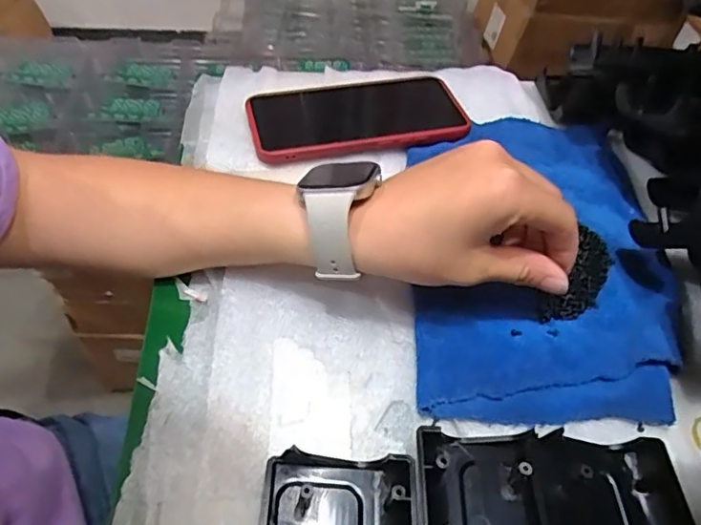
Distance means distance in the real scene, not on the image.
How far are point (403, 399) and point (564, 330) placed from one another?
10.6 cm

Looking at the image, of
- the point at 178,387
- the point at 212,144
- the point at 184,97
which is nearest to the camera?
the point at 178,387

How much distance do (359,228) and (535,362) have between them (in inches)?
5.01

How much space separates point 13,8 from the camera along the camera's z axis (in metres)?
1.38

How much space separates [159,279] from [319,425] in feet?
0.45

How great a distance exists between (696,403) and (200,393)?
0.891 ft

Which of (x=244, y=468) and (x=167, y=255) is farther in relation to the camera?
(x=167, y=255)

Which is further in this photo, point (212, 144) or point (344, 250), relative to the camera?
point (212, 144)

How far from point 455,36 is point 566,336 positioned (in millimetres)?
1443

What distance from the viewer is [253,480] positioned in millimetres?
265

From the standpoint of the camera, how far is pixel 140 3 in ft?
5.03

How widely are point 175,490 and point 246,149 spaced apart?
0.24 m

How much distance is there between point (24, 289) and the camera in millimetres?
1113

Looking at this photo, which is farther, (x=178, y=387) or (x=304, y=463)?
(x=178, y=387)

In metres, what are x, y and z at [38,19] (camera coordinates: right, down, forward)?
(-0.805, -0.627, 1.431)

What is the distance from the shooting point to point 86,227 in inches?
12.55

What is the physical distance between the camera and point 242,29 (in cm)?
152.9

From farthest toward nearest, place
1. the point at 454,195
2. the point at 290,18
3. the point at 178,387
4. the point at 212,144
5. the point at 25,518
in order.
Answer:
the point at 290,18 → the point at 212,144 → the point at 25,518 → the point at 178,387 → the point at 454,195

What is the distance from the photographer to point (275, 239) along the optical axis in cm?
29.4

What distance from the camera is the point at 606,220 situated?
1.243 ft

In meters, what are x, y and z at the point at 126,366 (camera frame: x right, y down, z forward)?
(-0.411, 0.190, 1.019)

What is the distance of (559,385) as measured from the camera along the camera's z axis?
0.30m

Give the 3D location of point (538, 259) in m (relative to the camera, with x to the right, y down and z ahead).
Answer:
(0.098, -0.002, 0.290)
